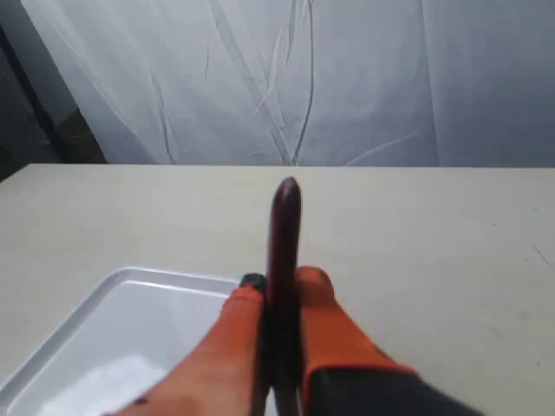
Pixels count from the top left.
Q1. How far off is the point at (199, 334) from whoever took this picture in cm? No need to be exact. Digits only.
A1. 39

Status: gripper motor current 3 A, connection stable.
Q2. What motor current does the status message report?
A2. The reported motor current is 3 A.

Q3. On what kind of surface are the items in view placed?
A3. A plain, light-coloured tabletop

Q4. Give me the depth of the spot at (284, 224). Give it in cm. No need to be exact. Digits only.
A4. 9

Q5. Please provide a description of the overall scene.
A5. Two orange and black gripper fingers grasp a dark, elongated object upright in the foreground. A pale, shallow tray rests on a light-coloured tabletop to the left. A wrinkled, greyish-white sheet covers the background behind the table.

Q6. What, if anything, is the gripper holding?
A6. The gripper is holding a long, slender, dark reddish-brown object with a rounded tip.

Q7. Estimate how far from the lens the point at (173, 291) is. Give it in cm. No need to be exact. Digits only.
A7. 44

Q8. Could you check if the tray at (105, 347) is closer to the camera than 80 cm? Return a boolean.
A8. True

